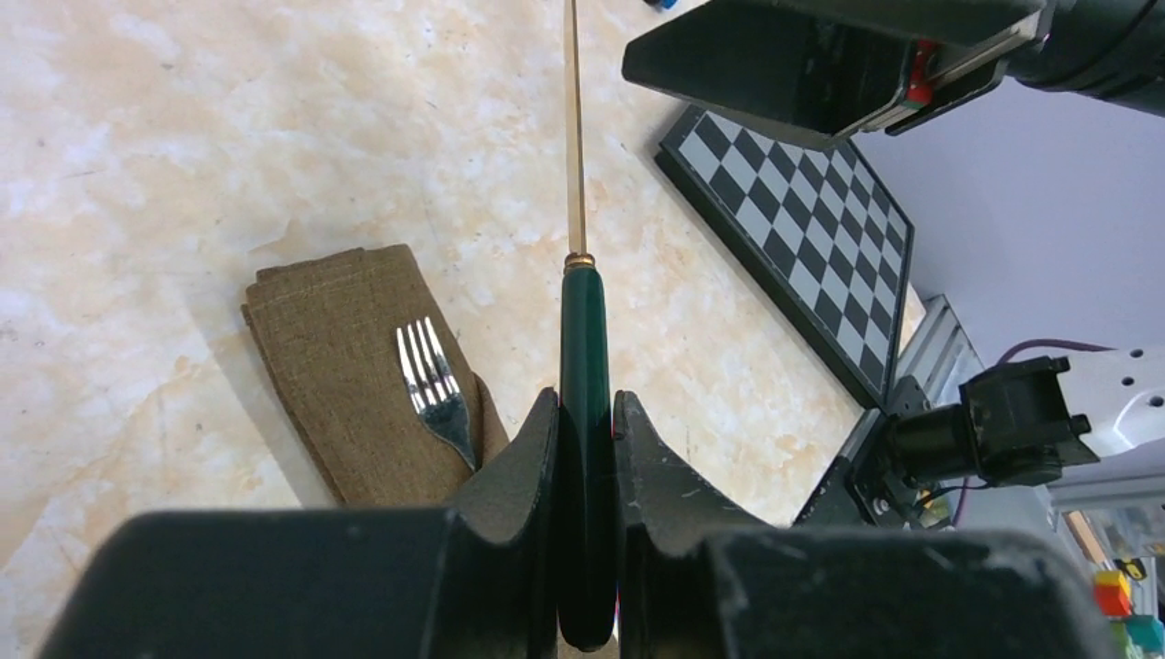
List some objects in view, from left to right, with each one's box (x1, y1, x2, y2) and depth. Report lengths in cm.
- brown cloth napkin: [243, 246, 508, 505], 24.0 cm
- silver fork: [396, 317, 477, 471], 27.4 cm
- black and white checkerboard: [657, 107, 914, 406], 56.2 cm

